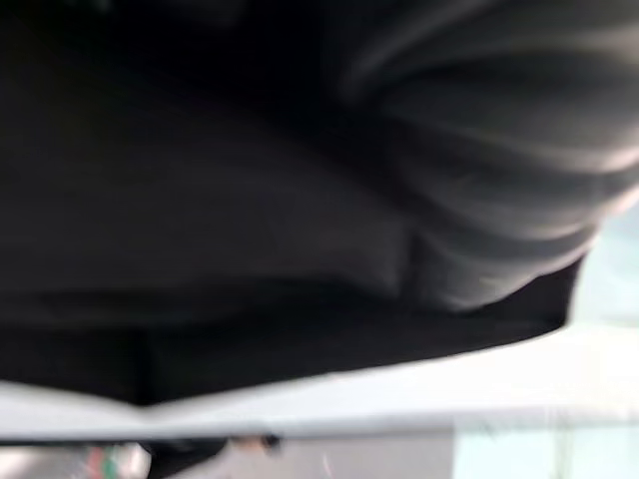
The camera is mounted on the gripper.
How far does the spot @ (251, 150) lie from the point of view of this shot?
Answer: It's about 0.088 m away.
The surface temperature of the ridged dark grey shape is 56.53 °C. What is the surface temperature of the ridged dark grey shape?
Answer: Its surface temperature is 56.53 °C.
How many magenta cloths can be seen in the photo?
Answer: None.
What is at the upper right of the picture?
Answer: It is a blurry, dark grey, rounded shape with ridges or folds.
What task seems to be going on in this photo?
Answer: The view is too blurry and too blocked by dark shapes to tell what task is going on.
